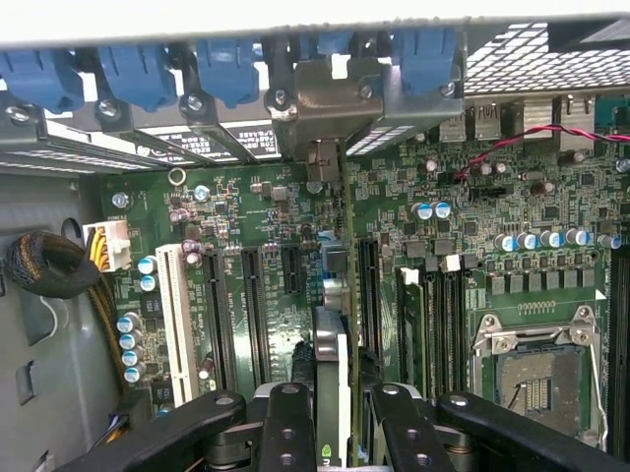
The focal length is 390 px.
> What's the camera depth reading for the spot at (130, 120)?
9.2 cm
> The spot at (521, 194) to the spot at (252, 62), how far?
18.1 cm
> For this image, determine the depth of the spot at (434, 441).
7.7 cm
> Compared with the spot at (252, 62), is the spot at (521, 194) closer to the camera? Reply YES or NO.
NO
